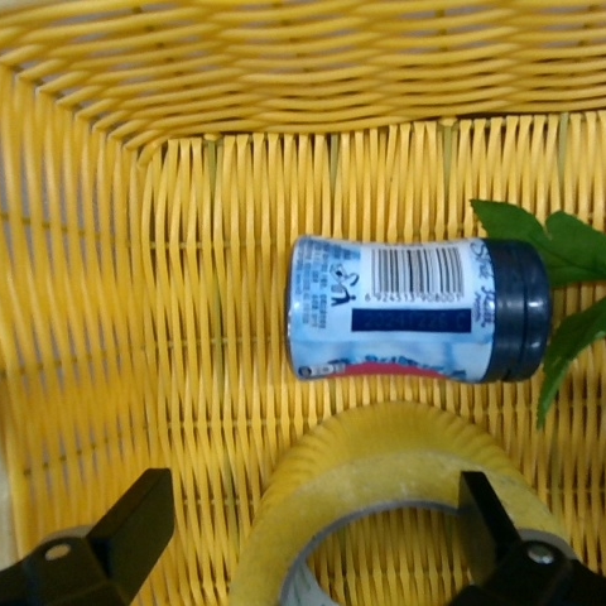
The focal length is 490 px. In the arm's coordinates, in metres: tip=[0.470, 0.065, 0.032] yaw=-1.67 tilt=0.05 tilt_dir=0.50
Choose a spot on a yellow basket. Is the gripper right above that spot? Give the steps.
Yellow basket: at (149, 150)
Spot straight below the gripper: (320, 482)
Offset right in the picture ≈ -0.063 m
Offset up in the picture ≈ 0.115 m
Picture right, in the arm's axes = (cos(yaw), sin(yaw)) = (cos(-1.67), sin(-1.67)) = (-0.099, -0.995)
Picture up, in the arm's axes = (-sin(yaw), cos(yaw)) = (0.995, -0.099)
Move = offset right * picture right + offset up * picture up = -0.063 * (-0.099, -0.995) + 0.115 * (0.995, -0.099) = (0.121, 0.051) m
Goal = tip + move = (0.470, 0.065) + (0.121, 0.051) = (0.591, 0.116) m
Length of the move = sqrt(0.121^2 + 0.051^2) = 0.131 m
Lined up (within 0.02 m)? 0.131 >= 0.02, so no
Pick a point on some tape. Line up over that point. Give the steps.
Tape: at (393, 455)
Spot straight below the gripper: (320, 482)
Offset right in the picture ≈ 0.025 m
Offset up in the picture ≈ 0.011 m
Picture right, in the arm's axes = (cos(yaw), sin(yaw)) = (cos(-1.67), sin(-1.67)) = (-0.099, -0.995)
Picture up, in the arm's axes = (-sin(yaw), cos(yaw)) = (0.995, -0.099)
Move = offset right * picture right + offset up * picture up = 0.025 * (-0.099, -0.995) + 0.011 * (0.995, -0.099) = (0.008, -0.026) m
Goal = tip + move = (0.470, 0.065) + (0.008, -0.026) = (0.478, 0.039) m
Length of the move = sqrt(0.008^2 + (-0.026)^2) = 0.027 m
Lined up to begin with (within 0.02 m)? 0.027 >= 0.02, so no
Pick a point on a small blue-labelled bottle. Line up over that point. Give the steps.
Small blue-labelled bottle: at (457, 309)
Spot straight below the gripper: (320, 482)
Offset right in the picture ≈ 0.042 m
Offset up in the picture ≈ 0.058 m
Picture right, in the arm's axes = (cos(yaw), sin(yaw)) = (cos(-1.67), sin(-1.67)) = (-0.099, -0.995)
Picture up, in the arm's axes = (-sin(yaw), cos(yaw)) = (0.995, -0.099)
Move = offset right * picture right + offset up * picture up = 0.042 * (-0.099, -0.995) + 0.058 * (0.995, -0.099) = (0.054, -0.048) m
Goal = tip + move = (0.470, 0.065) + (0.054, -0.048) = (0.524, 0.017) m
Length of the move = sqrt(0.054^2 + (-0.048)^2) = 0.072 m
Lined up to begin with (within 0.02 m)? 0.072 >= 0.02, so no
